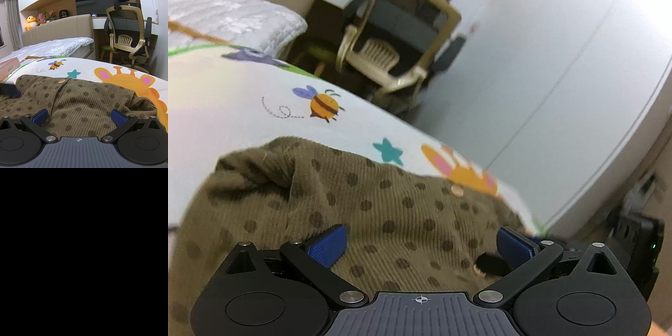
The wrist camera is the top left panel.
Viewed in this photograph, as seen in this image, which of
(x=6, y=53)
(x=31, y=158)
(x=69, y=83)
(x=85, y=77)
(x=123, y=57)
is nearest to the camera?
(x=31, y=158)

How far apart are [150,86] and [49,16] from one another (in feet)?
5.981

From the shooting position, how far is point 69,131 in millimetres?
111

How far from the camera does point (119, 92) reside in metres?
0.164

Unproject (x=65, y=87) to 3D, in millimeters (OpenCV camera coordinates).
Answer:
(-35, 7, 178)

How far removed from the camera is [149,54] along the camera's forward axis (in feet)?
4.266

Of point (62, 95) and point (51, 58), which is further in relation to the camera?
point (51, 58)

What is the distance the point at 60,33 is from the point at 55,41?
18.0 cm

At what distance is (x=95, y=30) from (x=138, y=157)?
4.809 ft

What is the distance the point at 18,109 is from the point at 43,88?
0.210ft

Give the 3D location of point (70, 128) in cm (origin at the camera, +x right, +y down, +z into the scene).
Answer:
(-1.7, 5.7, 11.4)

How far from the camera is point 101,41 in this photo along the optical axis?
146.2cm

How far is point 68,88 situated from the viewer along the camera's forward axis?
6.89 inches

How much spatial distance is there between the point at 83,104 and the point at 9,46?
9.400ft

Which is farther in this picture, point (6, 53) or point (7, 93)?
point (6, 53)

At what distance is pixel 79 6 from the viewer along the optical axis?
1281mm

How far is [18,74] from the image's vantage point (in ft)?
1.177

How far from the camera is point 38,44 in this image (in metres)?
1.345

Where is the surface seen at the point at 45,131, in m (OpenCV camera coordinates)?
(-0.028, 0.035, 0.061)

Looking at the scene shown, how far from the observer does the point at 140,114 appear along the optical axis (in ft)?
0.427

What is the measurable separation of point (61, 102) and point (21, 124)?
0.270 ft

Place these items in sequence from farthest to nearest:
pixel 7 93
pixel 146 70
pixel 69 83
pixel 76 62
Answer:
pixel 146 70
pixel 76 62
pixel 69 83
pixel 7 93
